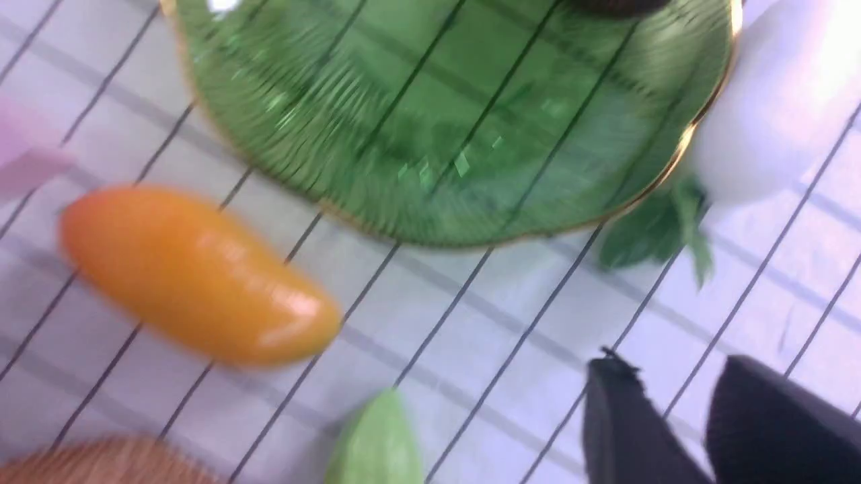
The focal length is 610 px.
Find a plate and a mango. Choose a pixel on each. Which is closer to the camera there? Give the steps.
Plate: pixel (436, 101), depth ~ 30.7 cm
Mango: pixel (195, 275), depth ~ 25.7 cm
Depths: 25.7 < 30.7
Answer: mango
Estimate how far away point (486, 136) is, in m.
0.307
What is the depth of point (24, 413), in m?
0.293
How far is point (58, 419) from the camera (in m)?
0.293
